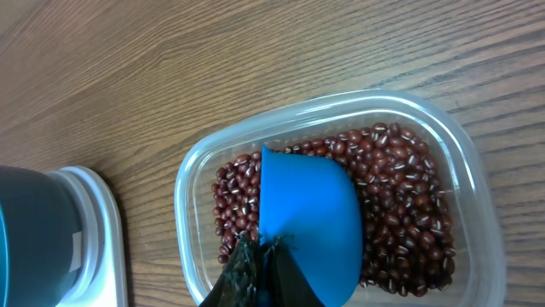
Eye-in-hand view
Work out how far the spot at (376, 257) is from the spot at (190, 29). I need it in millimeters. Roughly is fine. Number only.
255
Work out how far the spot at (177, 288) is from the spot at (73, 28). I need it in millimeters. Roughly is fine. Number only.
358
Work out how far the spot at (318, 24) is from the spot at (434, 234). I need it in millimeters. Roughly is fine. Number only.
164
From this vantage point, how far off is the spot at (376, 257) in millimeters? Roughly is fine. Number only.
154
